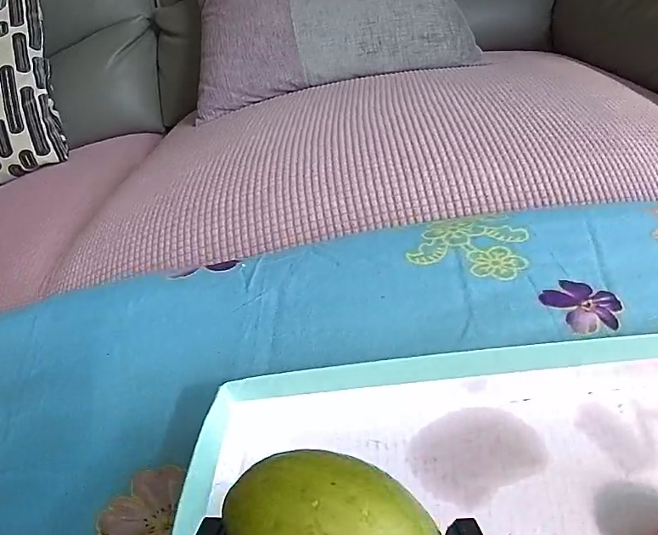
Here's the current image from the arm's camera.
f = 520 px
- camera-to-pixel [233, 62] distance: 70.2 cm
- nearest pick (pixel [232, 404], pixel [417, 512]): pixel [417, 512]
- depth reading for pixel [455, 528]: 10.0 cm
